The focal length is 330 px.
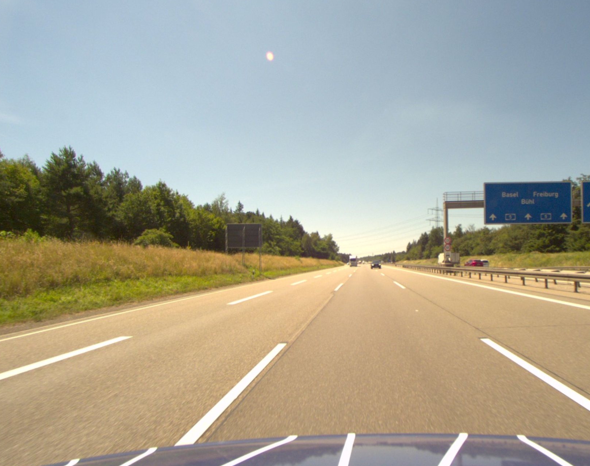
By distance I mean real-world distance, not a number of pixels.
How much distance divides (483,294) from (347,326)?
27.3 ft

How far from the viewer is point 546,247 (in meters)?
68.7

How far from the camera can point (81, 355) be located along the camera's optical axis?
7236mm

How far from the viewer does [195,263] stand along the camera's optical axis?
28420mm

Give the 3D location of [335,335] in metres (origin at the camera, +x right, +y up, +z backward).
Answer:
(0.97, -2.32, -7.23)

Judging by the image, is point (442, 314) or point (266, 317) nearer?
point (442, 314)

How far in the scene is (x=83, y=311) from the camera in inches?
537

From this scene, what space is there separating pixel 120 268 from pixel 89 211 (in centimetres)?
2511

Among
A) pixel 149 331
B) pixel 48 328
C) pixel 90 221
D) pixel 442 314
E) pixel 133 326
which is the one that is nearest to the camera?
pixel 442 314

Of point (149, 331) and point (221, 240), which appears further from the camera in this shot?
point (221, 240)

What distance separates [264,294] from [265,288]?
541 centimetres

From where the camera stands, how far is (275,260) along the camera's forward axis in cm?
5275

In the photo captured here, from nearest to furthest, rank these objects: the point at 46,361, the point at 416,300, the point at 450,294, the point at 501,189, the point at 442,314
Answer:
the point at 46,361 < the point at 442,314 < the point at 416,300 < the point at 450,294 < the point at 501,189

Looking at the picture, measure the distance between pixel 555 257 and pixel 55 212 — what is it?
68.3 metres

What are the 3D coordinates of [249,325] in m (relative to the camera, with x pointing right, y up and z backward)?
(-1.16, -2.59, -9.33)

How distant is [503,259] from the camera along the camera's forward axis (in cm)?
6724

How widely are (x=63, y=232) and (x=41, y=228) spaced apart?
2330 mm

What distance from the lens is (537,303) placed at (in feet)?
31.6

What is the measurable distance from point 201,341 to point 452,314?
677 cm

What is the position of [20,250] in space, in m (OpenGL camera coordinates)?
(-11.00, -0.87, -15.92)

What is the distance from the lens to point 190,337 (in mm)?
8212

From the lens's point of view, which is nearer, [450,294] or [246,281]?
[450,294]

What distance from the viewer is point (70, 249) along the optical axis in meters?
17.9
